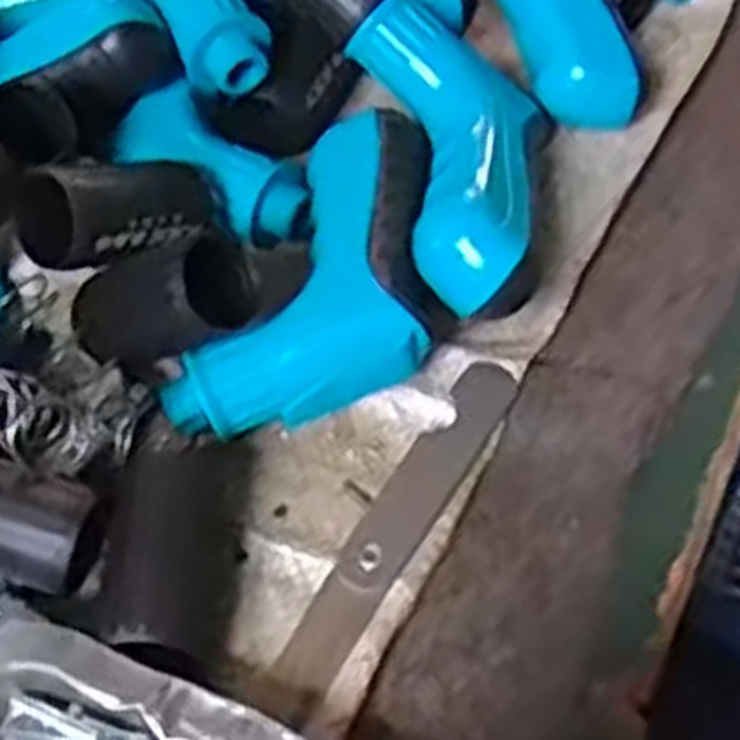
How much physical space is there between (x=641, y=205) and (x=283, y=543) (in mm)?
202

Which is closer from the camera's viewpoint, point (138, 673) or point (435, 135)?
point (138, 673)

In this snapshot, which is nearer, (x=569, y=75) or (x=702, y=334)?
(x=702, y=334)

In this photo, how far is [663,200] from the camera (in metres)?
0.522

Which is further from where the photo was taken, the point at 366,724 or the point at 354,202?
the point at 354,202

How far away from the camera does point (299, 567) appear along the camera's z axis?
42.6cm

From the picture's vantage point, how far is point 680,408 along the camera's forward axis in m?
0.457

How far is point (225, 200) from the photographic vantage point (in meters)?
0.496

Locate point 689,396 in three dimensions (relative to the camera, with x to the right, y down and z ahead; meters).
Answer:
(0.110, 0.009, 0.463)

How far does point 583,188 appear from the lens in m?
0.523

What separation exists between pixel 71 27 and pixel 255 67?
2.99 inches

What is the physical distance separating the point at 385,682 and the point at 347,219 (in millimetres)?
162

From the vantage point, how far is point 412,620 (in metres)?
0.412

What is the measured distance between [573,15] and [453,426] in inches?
7.22

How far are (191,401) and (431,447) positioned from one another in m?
0.081

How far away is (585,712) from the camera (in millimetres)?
396

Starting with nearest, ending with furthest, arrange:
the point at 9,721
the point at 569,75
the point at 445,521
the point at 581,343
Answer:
the point at 9,721, the point at 445,521, the point at 581,343, the point at 569,75

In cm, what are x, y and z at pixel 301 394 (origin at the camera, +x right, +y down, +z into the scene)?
(-2.3, 0.8, 43.7)

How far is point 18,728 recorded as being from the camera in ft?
1.229

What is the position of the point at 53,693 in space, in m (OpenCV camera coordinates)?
(-0.090, 0.092, 0.380)

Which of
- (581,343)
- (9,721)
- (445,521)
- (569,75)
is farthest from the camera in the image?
(569,75)

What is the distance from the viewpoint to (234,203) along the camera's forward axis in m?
0.497

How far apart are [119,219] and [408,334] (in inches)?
4.17
